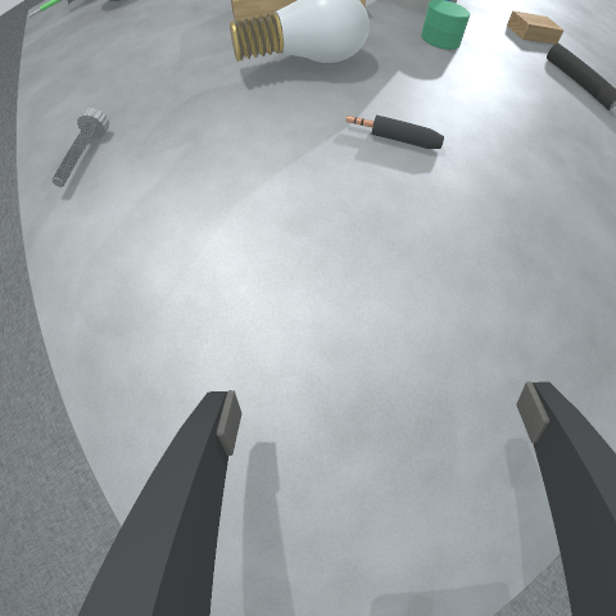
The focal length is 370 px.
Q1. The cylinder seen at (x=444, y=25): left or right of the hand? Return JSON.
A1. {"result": "right"}

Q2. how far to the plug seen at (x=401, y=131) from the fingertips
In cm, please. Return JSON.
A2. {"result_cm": 12.7}

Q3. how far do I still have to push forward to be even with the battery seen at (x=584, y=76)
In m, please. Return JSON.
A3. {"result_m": 0.200}

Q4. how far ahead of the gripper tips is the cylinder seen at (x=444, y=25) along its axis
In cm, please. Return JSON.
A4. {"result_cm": 19.8}

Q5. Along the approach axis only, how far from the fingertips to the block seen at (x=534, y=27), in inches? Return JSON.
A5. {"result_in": 9.8}

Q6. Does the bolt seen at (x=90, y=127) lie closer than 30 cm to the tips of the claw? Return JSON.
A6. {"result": true}

